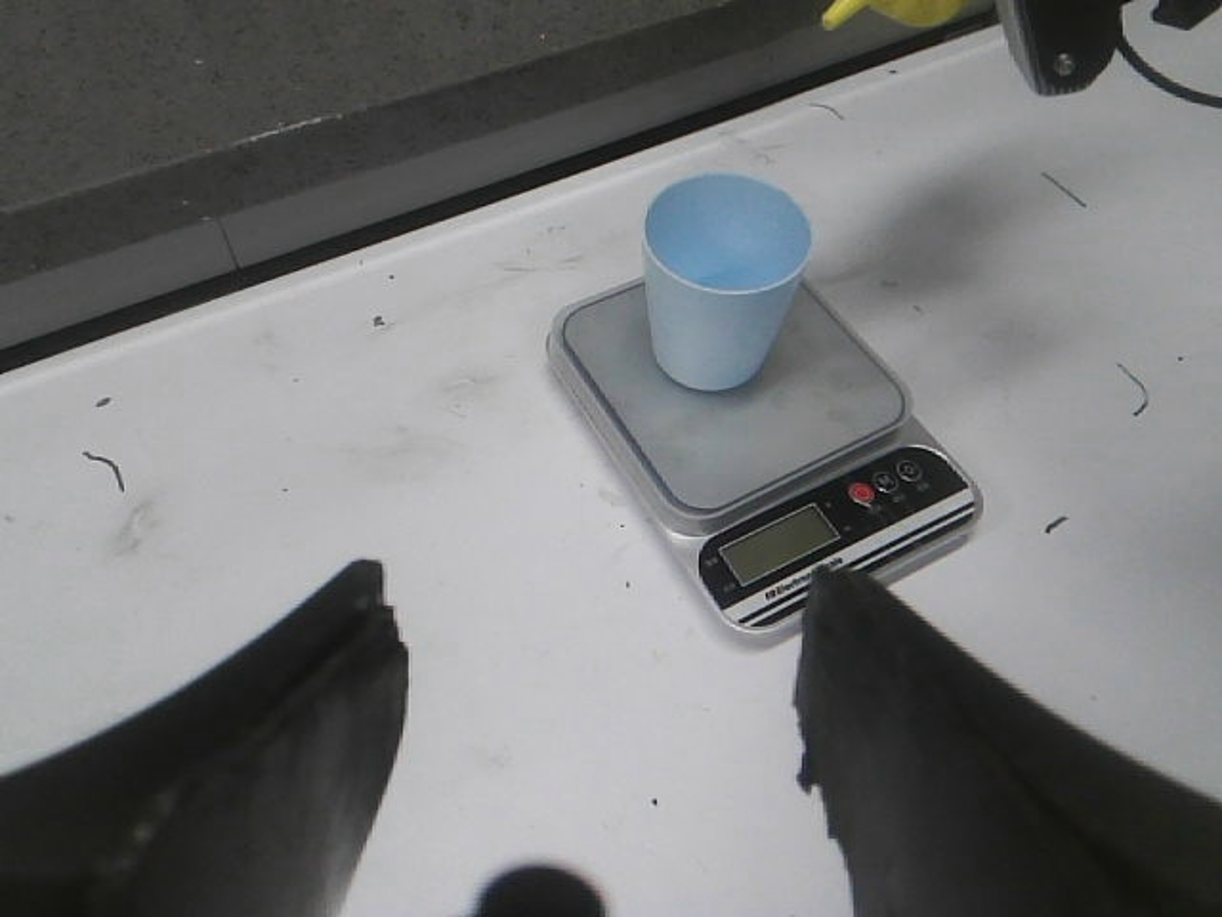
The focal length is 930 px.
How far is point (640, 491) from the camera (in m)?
0.446
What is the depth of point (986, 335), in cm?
53.8
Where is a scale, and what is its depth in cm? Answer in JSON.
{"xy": [791, 472], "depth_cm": 43.5}
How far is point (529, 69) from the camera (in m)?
0.529
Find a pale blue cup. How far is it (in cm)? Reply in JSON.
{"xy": [728, 237], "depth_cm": 43.9}
